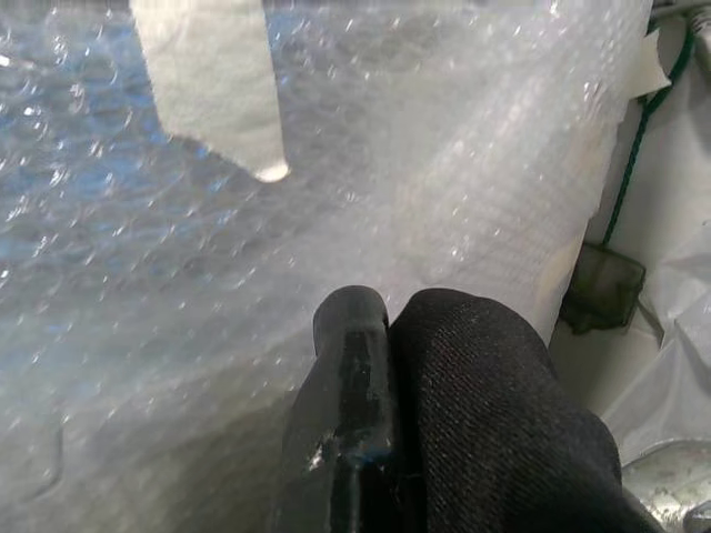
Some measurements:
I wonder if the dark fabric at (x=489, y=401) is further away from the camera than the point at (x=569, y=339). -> No
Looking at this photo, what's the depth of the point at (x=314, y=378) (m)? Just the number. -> 0.073
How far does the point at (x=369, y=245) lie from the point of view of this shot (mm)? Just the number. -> 164
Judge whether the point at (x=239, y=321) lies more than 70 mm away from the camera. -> Yes
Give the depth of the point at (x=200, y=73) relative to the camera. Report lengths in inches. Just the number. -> 4.3
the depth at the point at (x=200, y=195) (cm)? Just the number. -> 11.4
